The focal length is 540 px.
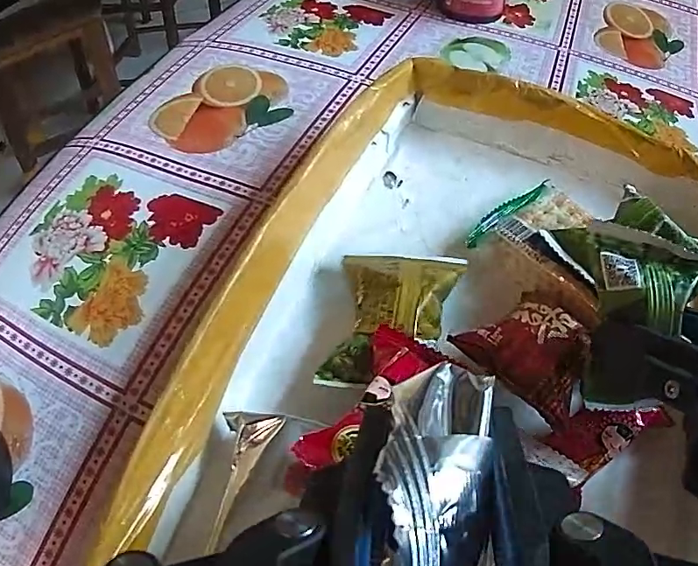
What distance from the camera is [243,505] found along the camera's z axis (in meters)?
0.151

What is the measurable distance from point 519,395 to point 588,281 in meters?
0.055

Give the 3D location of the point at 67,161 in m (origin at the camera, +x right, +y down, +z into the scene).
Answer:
(-0.169, -0.071, 0.283)

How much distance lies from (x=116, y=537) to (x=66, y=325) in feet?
0.389

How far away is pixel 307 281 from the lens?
228 millimetres

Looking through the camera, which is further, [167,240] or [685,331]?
[167,240]

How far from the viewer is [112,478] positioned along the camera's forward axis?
0.588 feet

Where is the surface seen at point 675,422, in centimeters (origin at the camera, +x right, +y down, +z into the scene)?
(12.8, 5.6, 18.1)

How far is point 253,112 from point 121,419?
0.629 ft

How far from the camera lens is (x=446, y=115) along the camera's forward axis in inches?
10.96

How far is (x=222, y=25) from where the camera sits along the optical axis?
14.79 inches

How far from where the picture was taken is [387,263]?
208mm

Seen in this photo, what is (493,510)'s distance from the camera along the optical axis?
0.087m

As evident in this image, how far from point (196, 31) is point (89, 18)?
42.12 inches

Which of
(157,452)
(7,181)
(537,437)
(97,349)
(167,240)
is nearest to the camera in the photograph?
(157,452)

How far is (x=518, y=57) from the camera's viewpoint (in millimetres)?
354

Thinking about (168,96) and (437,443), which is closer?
(437,443)

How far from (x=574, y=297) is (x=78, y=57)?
1.733 metres

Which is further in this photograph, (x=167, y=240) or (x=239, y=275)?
(x=167, y=240)

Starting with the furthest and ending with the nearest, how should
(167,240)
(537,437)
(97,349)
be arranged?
(167,240) > (97,349) > (537,437)

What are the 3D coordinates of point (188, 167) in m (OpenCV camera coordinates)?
(-0.087, -0.061, 0.276)

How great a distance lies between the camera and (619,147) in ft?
0.837

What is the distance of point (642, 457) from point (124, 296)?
0.743 ft
